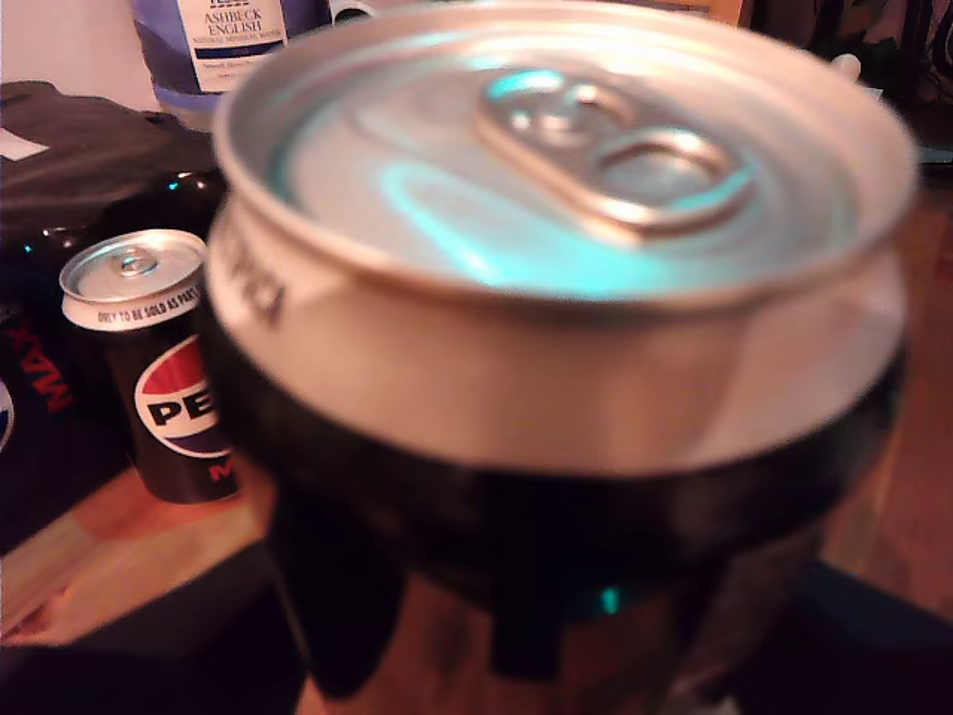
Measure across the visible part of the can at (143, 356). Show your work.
Physical size ≈ 11.8 cm
Edge pixels: (127, 234), (162, 498)
Size in pixels = √((162 − 127)² + (498 − 234)²) = 266 px
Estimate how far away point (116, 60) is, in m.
0.543
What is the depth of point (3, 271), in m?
0.267
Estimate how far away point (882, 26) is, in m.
2.462
